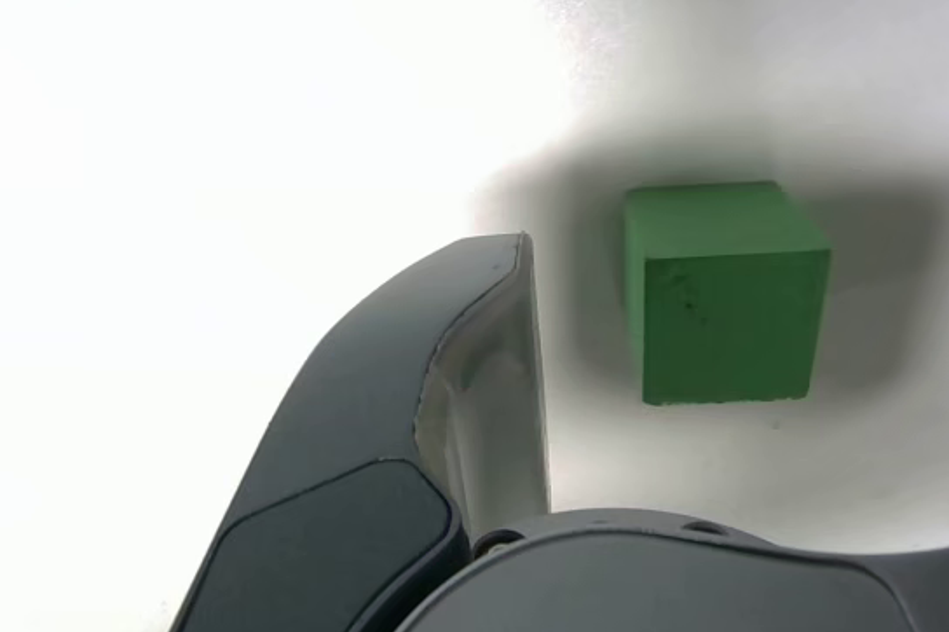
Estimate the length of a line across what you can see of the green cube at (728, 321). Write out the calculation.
Physical size ≈ 5.4 cm
Edges: (726, 184), (730, 402)
Apparent size = √((730 - 726)² + (402 - 184)²) = 218 px
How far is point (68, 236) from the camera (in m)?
0.186
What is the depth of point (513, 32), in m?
0.156
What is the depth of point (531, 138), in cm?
16.9
